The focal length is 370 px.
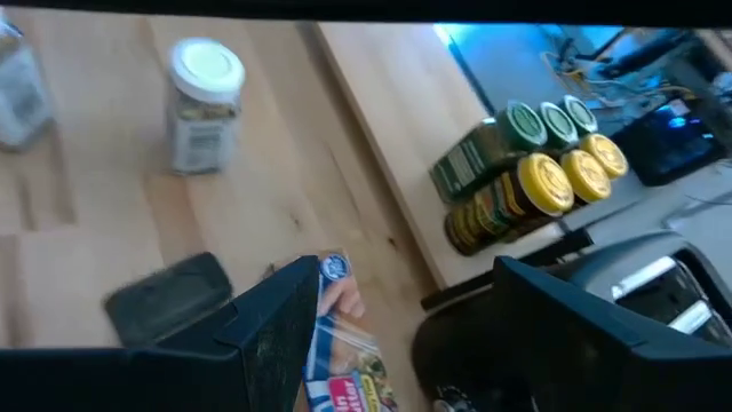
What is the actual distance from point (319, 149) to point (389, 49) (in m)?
0.165

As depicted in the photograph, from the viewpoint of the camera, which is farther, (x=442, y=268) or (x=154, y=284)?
(x=442, y=268)

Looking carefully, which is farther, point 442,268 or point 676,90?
point 676,90

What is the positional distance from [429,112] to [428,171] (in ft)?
0.286

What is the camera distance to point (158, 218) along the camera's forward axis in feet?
0.944

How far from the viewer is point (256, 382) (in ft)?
0.208

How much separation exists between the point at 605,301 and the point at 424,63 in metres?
0.450

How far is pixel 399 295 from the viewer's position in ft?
1.170

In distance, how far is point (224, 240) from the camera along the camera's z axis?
30.3 cm

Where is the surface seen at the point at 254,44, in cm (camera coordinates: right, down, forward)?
(-13.3, -18.6, 41.8)

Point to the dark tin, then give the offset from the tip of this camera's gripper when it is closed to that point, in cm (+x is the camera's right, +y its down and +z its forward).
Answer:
(172, 300), offset (-11.6, 3.0, 8.4)

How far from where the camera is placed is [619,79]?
2984 mm

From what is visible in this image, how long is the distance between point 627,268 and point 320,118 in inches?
12.42

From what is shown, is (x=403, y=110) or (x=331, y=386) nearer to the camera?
(x=331, y=386)

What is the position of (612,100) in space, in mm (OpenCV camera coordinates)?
(1975, -881, 3001)

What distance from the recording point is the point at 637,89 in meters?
2.876

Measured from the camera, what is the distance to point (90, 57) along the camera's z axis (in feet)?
1.053

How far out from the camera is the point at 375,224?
15.02 inches
